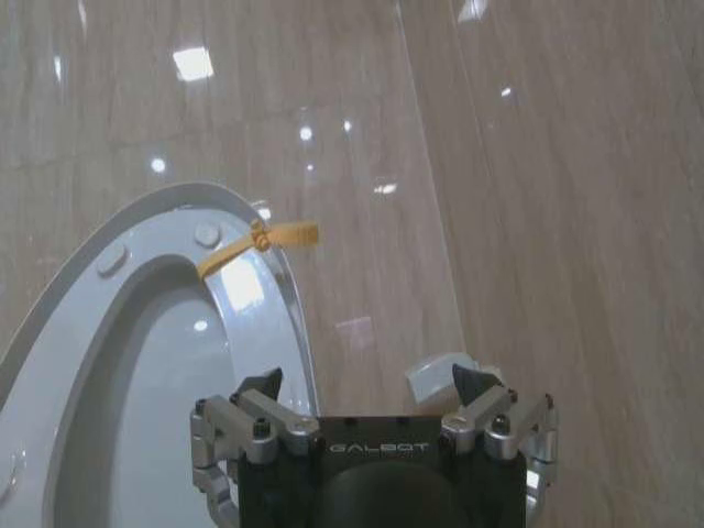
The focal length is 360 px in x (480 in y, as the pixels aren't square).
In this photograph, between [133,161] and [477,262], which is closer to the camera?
[477,262]

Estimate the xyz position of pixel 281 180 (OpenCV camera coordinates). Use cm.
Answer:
(-16.0, -14.4, 77.7)

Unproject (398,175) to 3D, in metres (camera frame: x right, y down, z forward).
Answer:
(0.097, -0.155, 0.790)

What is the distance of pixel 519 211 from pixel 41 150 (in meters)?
0.958

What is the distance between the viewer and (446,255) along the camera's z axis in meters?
0.758

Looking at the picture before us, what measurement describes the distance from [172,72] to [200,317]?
1.947ft

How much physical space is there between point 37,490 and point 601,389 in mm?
558

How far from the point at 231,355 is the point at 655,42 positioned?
42.6cm

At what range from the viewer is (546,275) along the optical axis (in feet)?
1.379

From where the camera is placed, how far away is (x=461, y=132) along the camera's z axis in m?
0.612

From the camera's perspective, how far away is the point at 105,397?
1.336 feet

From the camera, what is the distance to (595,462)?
37.3 centimetres

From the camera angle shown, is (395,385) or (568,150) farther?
(395,385)

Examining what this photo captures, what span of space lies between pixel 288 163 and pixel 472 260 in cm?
41.8

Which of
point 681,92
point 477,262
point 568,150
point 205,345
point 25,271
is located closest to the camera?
point 681,92

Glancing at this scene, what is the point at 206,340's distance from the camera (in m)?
0.433

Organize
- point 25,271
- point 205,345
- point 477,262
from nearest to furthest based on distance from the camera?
point 205,345 → point 477,262 → point 25,271

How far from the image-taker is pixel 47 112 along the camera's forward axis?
2.600ft

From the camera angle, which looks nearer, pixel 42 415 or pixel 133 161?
pixel 42 415

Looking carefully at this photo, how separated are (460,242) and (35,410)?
2.076 ft

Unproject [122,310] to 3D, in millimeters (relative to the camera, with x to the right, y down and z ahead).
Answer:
(-275, 37, 422)

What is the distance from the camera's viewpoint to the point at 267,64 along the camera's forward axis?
0.836 metres

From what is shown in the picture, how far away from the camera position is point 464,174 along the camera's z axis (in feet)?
2.026
